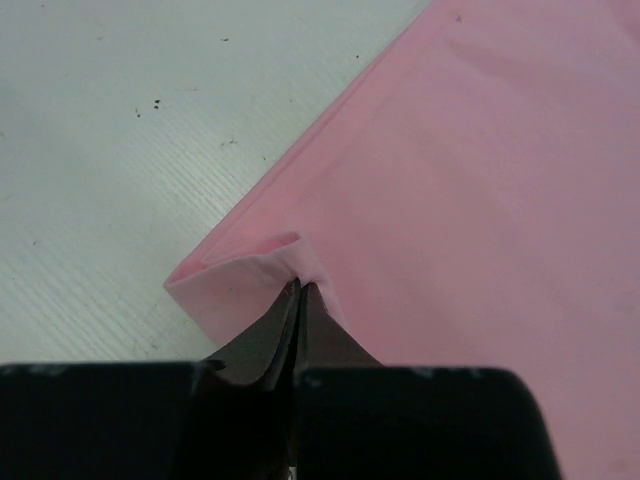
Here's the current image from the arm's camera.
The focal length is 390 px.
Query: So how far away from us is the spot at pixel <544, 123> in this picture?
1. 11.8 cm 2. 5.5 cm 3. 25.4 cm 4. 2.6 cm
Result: 3.
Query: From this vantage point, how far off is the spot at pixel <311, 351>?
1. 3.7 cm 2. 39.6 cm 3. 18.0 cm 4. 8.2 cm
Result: 4.
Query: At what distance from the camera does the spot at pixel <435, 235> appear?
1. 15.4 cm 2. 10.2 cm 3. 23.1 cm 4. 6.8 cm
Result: 3.
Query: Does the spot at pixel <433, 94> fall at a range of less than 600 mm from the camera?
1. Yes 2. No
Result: 1.
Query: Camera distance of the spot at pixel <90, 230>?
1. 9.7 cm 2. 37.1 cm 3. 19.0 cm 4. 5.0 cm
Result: 3.
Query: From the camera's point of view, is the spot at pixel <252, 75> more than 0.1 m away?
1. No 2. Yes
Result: 2.
